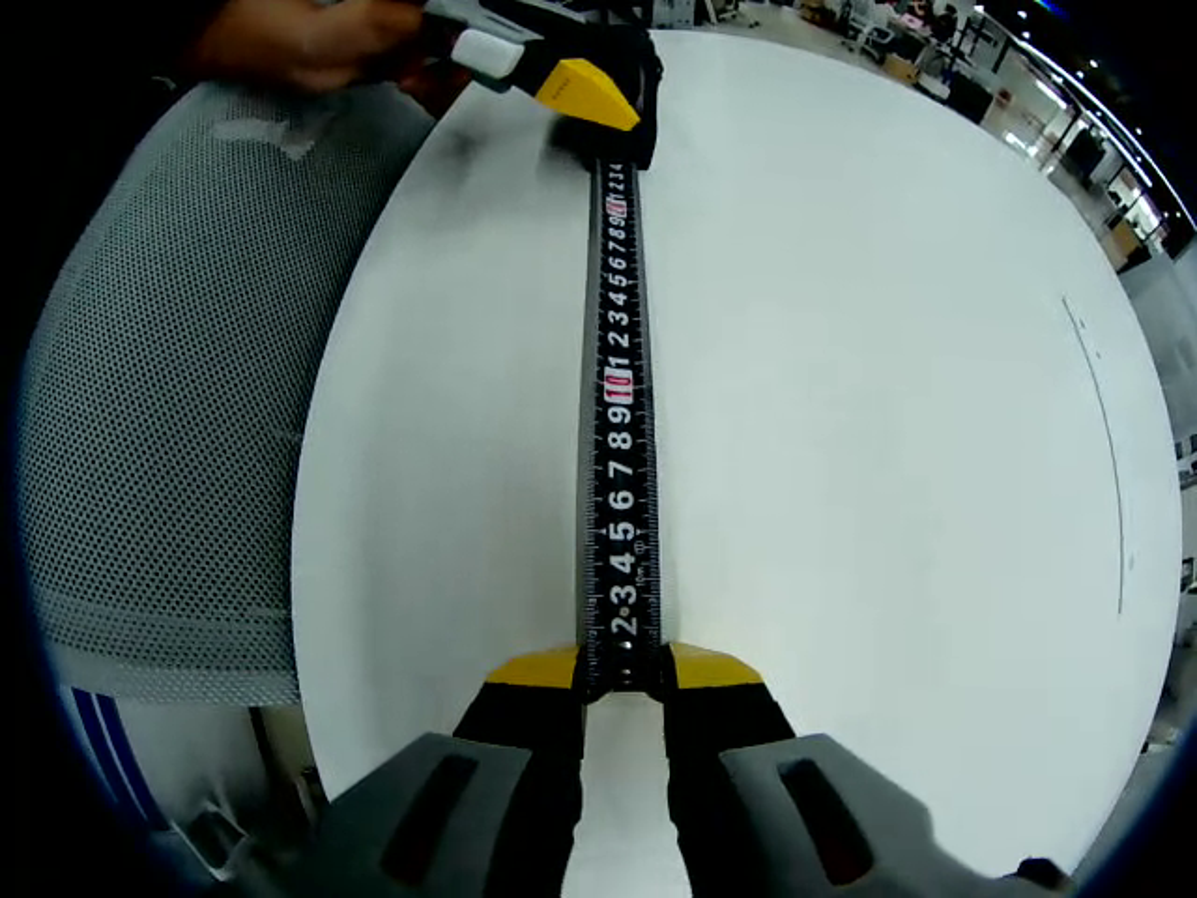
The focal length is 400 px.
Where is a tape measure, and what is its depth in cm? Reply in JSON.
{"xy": [621, 547], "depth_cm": 12.2}
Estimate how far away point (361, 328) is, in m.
0.17
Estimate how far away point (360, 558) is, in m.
0.14
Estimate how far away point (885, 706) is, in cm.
11.0
